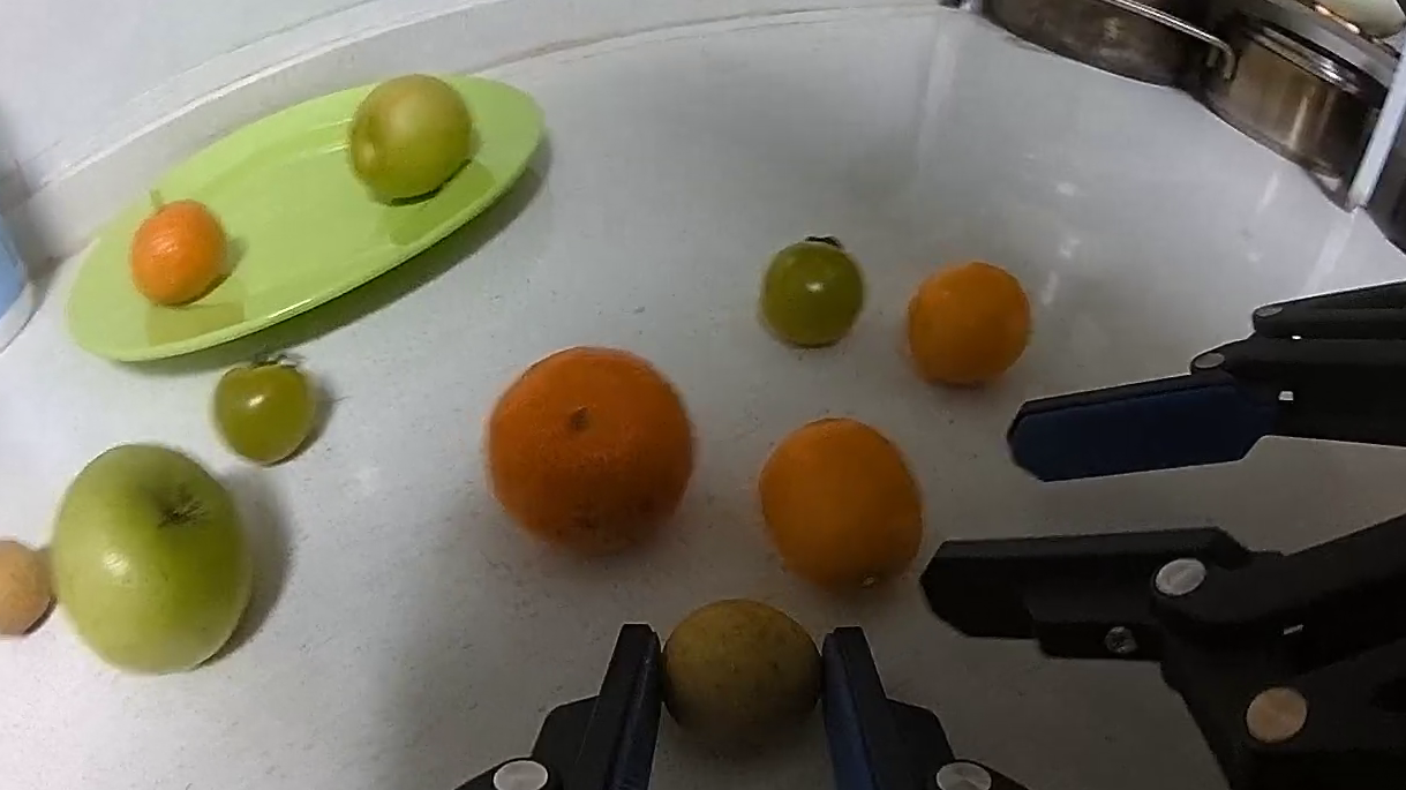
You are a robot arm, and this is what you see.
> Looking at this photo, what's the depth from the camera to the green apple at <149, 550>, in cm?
9.9 cm, roughly.
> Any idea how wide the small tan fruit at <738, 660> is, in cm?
Probably around 2.5 cm.
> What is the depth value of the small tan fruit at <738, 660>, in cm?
I'd estimate 10.9 cm.
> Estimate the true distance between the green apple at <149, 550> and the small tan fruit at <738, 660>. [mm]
Roughly 113 mm.
